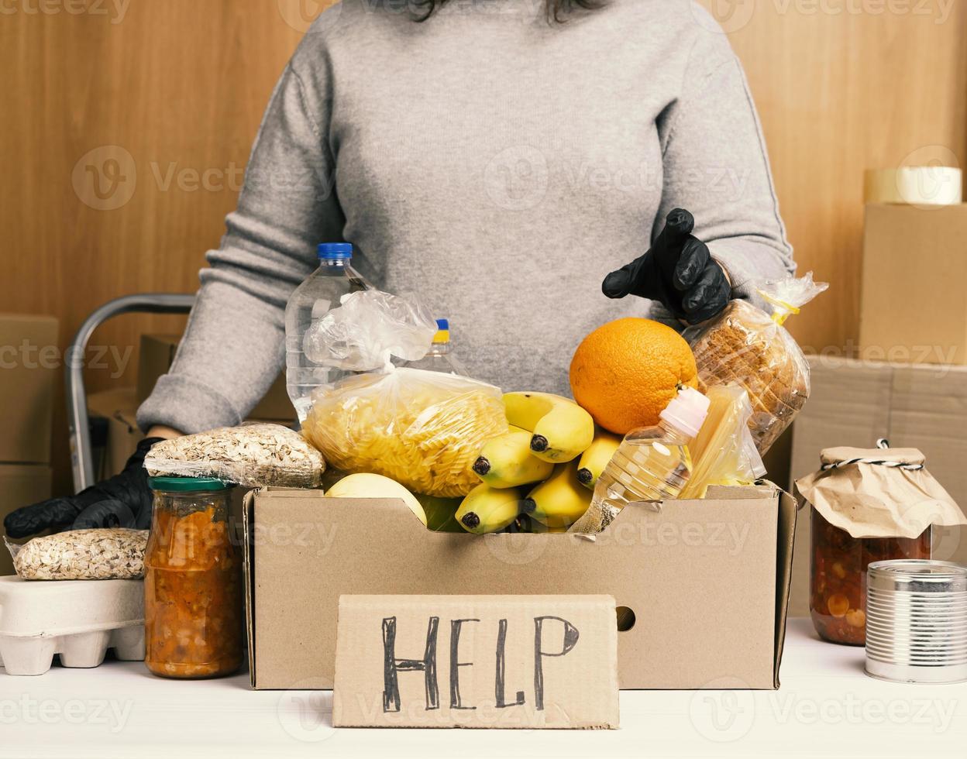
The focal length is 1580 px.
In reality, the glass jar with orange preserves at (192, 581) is 6.8 cm wide.
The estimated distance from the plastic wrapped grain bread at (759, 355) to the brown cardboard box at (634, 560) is 19.7 cm.
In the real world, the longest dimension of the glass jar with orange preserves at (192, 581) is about 14.0 cm.
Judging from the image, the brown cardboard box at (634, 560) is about 37.4 cm long.
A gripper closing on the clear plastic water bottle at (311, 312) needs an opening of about 7.9 cm.
